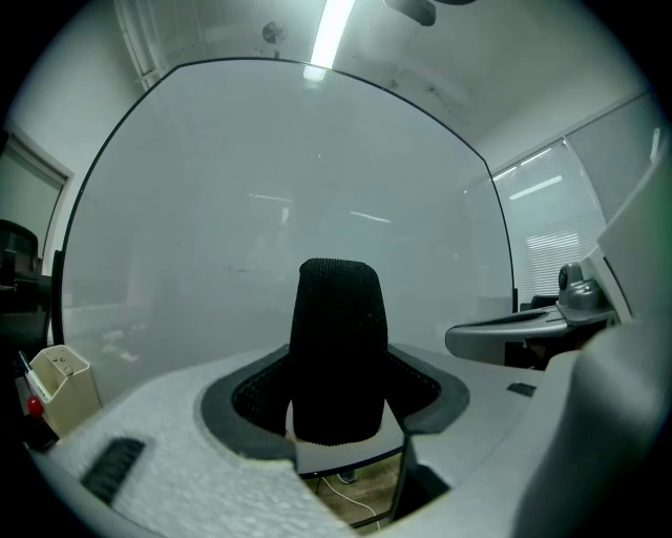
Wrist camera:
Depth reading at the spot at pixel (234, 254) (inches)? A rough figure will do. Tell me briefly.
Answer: Looks like 6 inches.
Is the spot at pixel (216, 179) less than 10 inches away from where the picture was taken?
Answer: Yes.
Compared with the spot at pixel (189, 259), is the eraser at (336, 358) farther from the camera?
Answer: No.
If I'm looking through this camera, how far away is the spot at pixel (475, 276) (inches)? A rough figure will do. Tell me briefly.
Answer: Close to 11 inches.
